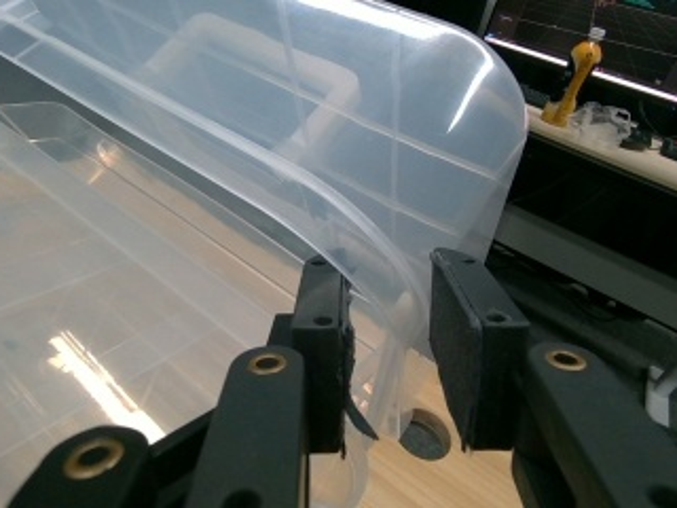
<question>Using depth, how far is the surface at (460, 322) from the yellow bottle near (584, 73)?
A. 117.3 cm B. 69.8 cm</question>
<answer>A. 117.3 cm</answer>
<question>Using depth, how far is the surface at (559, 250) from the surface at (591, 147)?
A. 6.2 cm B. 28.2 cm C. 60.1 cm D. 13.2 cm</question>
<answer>C. 60.1 cm</answer>
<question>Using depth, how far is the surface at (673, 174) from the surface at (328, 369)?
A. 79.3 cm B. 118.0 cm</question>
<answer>B. 118.0 cm</answer>
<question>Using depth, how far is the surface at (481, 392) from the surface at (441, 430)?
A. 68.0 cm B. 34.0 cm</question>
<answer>B. 34.0 cm</answer>
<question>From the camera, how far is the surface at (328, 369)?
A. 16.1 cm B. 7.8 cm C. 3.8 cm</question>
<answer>B. 7.8 cm</answer>
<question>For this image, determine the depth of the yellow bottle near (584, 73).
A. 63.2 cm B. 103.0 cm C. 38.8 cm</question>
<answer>B. 103.0 cm</answer>
